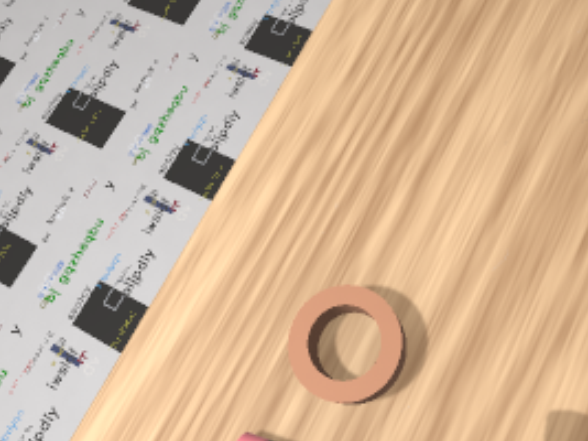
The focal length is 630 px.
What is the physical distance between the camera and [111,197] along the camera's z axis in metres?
1.33

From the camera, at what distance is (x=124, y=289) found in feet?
4.12

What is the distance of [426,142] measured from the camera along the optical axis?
30.6cm

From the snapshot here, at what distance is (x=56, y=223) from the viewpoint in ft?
4.42

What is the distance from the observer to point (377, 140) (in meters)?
0.31

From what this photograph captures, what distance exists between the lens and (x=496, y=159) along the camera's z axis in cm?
29.3
